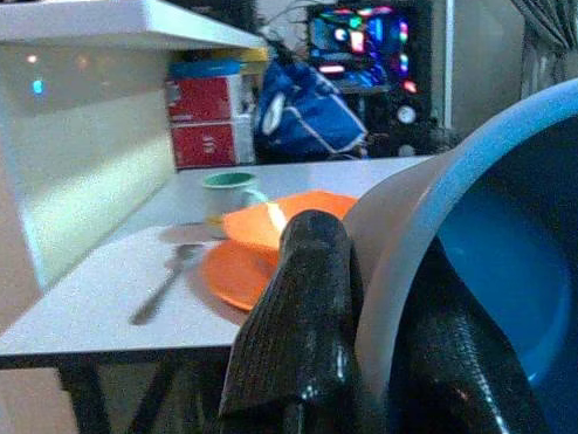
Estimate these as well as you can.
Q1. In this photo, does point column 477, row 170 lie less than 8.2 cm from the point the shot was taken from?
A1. yes

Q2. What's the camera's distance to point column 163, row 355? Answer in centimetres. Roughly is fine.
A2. 43 cm

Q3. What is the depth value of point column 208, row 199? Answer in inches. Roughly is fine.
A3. 25 in

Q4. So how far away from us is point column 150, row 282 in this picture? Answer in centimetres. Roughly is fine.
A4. 55 cm

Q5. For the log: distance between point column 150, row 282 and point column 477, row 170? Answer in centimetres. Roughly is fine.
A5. 52 cm

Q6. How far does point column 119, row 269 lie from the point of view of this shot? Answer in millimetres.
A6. 582 mm

